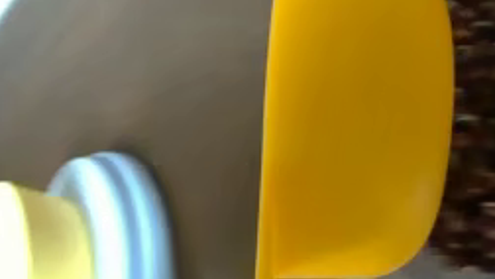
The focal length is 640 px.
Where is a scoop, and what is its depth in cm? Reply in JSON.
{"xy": [360, 59], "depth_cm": 10.3}
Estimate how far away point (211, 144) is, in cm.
37.5
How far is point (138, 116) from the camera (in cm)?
44.8
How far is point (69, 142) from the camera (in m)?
0.545
